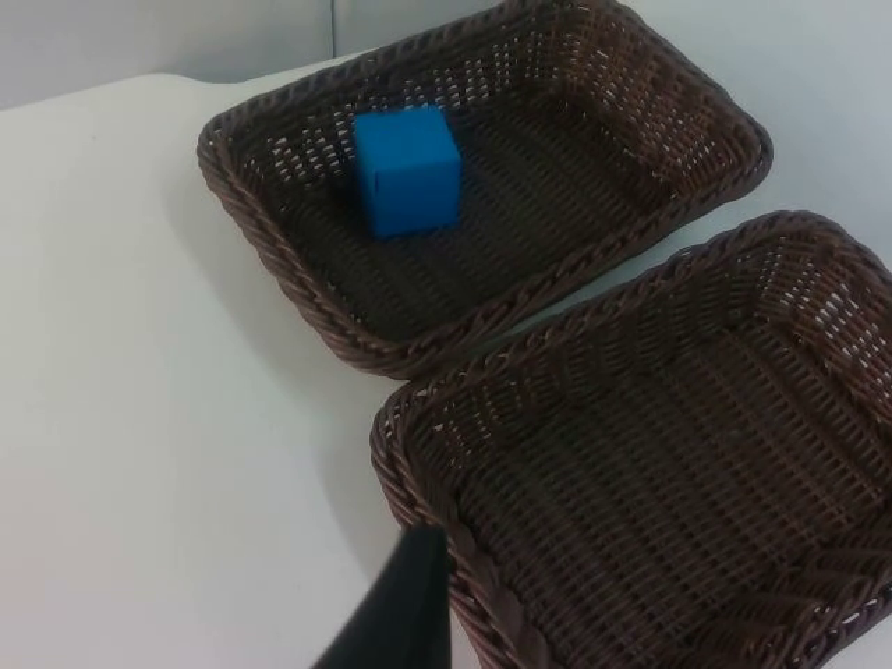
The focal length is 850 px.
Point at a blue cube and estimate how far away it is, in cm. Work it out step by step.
Location: (407, 152)
Edge pixels: (402, 110), (416, 232)
Apparent size = sqrt((416 - 402)**2 + (232 - 110)**2) = 123 px
Actual size ~ 6.9 cm
Depth = focal length * actual size / apparent size = 850 * 6.9 / 123 = 47.7 cm
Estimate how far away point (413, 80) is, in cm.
51.8
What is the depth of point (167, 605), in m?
0.401
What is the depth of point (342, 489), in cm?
43.9
